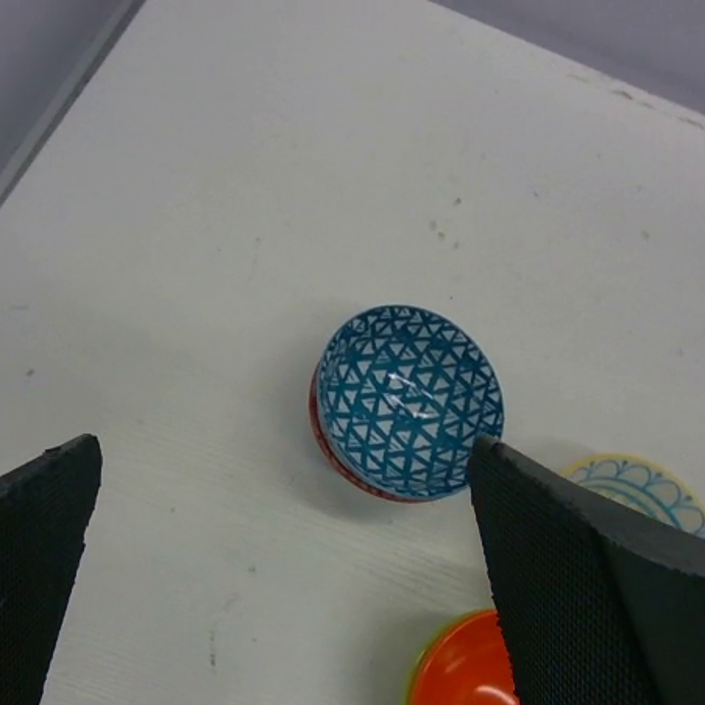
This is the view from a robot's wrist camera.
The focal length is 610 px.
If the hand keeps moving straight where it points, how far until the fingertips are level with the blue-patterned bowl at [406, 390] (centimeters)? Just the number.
18.1
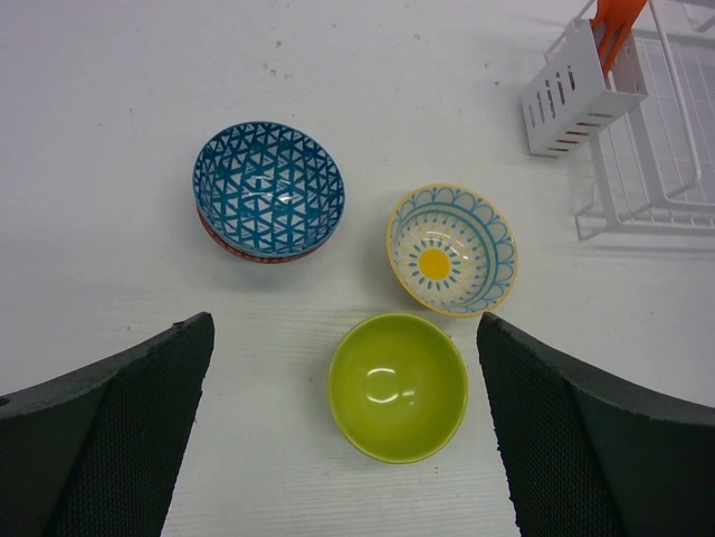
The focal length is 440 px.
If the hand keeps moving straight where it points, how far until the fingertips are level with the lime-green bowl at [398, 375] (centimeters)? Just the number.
10.1
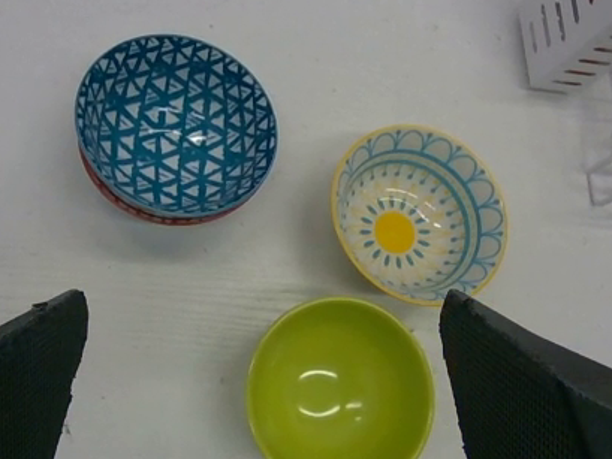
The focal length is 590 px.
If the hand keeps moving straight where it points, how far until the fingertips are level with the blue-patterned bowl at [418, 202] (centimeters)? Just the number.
22.0
